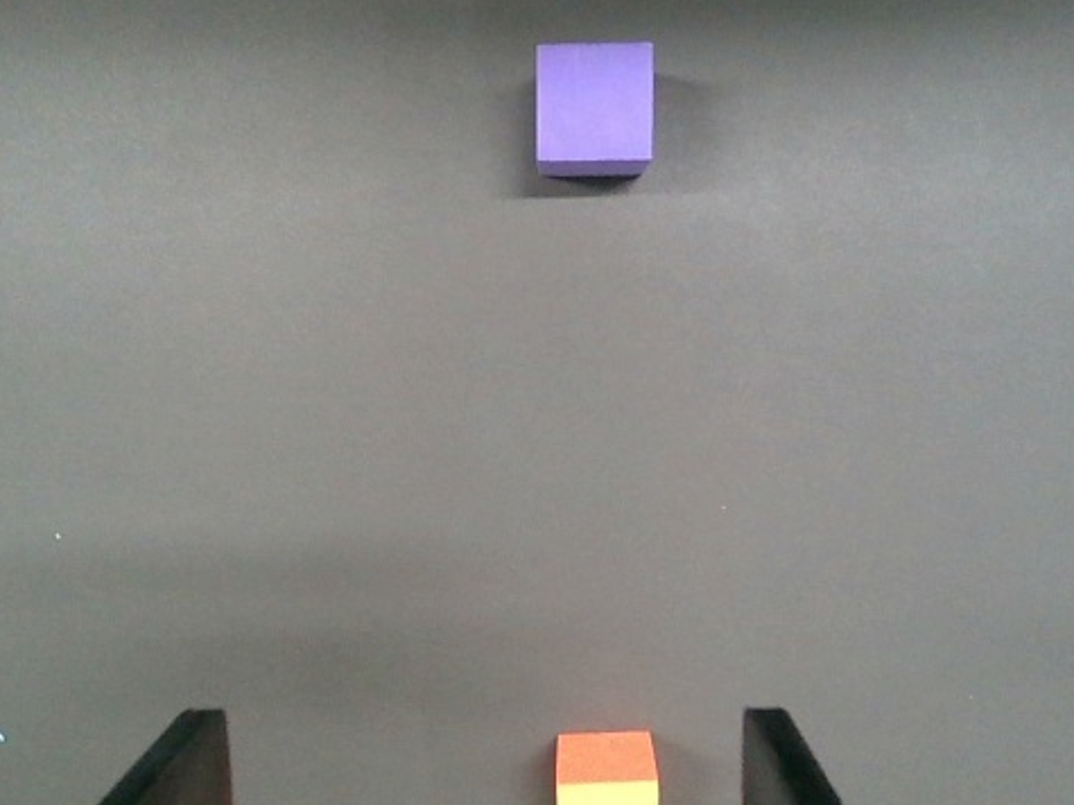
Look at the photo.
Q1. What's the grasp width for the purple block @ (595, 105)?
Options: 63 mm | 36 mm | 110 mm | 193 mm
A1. 63 mm

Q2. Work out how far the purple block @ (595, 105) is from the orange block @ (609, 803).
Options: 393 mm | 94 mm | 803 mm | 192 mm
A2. 393 mm

